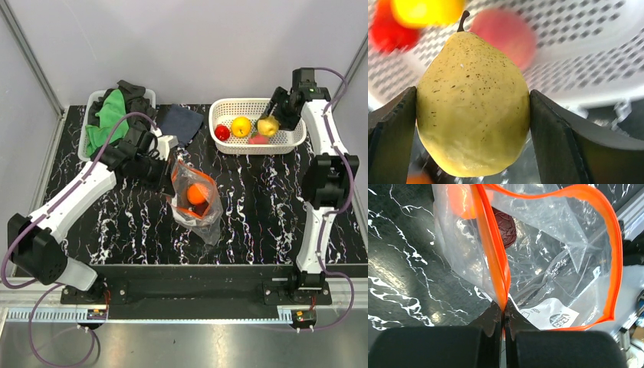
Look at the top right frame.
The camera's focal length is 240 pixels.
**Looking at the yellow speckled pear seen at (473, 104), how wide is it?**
I'd say 2.8 in.

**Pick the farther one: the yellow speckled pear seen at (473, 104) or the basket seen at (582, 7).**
The basket is further.

